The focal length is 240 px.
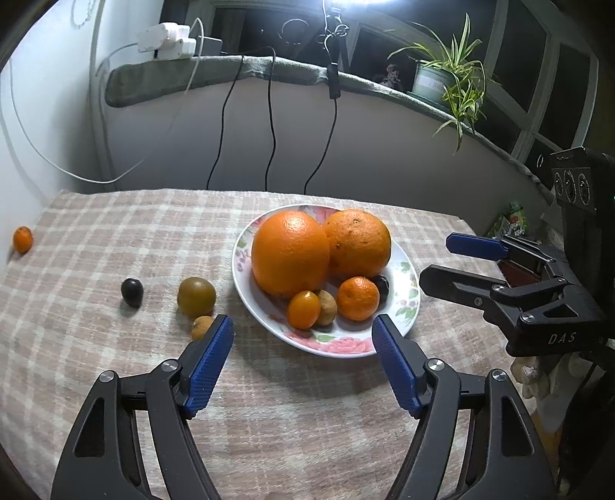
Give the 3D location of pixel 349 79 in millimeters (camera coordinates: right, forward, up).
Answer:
(84, 333, 318)

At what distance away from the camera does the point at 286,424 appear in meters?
0.133

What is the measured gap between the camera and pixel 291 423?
13.5 cm

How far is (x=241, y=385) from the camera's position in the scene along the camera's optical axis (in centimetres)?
14.8

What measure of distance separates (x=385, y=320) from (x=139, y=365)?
0.176 metres

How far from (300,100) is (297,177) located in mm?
158

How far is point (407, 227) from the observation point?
0.351 meters

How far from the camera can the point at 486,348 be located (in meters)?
0.203

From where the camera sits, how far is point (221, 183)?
44.6 centimetres

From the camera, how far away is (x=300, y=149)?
1.385 feet

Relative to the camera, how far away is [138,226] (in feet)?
0.767

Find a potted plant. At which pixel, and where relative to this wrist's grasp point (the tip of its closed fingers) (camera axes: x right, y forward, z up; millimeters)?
(446, 77), offset (317, 208, 430)

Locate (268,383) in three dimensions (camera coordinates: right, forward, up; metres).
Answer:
(-0.025, 0.154, -0.093)

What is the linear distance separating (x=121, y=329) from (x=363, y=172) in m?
0.492

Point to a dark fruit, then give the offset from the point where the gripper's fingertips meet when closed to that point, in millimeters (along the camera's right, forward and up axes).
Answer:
[381,285], offset (73, 79, 7)

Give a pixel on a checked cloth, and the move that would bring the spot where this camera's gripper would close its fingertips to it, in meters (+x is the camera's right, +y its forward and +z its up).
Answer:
[115,230], offset (-0.229, 0.090, 0.065)

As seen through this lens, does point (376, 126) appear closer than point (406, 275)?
No

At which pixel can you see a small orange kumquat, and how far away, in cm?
(303, 309), 16.4 cm

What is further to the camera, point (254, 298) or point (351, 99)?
point (351, 99)

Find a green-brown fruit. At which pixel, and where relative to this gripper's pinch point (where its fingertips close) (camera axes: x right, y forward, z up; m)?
(196, 296), offset (-0.083, 0.040, 0.003)

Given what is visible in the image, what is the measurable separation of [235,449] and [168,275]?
0.536 feet

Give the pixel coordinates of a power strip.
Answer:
(165, 37)

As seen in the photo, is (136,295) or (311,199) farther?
(311,199)
